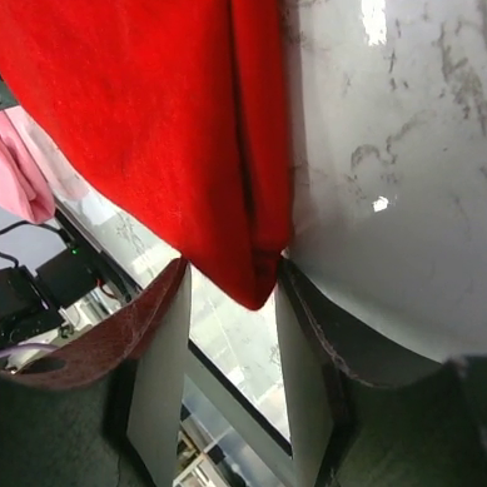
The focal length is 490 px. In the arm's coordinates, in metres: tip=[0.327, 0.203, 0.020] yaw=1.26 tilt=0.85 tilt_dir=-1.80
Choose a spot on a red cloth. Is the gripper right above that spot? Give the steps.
Red cloth: at (123, 14)
Going straight down, the gripper lands at: (264, 244)
Error right in the image ≈ -0.030 m
Error up in the image ≈ 0.073 m
Image right, in the arm's axes = (cos(yaw), sin(yaw)) = (cos(1.26), sin(1.26)) = (0.306, 0.952)
Image up, in the arm's axes = (-sin(yaw), cos(yaw)) = (-0.952, 0.306)
Move = error right × image right + error up × image up = -0.030 × (0.306, 0.952) + 0.073 × (-0.952, 0.306) = (-0.079, -0.006) m
Target = tip + move = (0.327, 0.203) + (-0.079, -0.006) = (0.248, 0.197) m
Length of the move = √((-0.079)² + (-0.006)²) = 0.079 m
Lined up (within 0.02 m)? 0.079 ≥ 0.02, so no
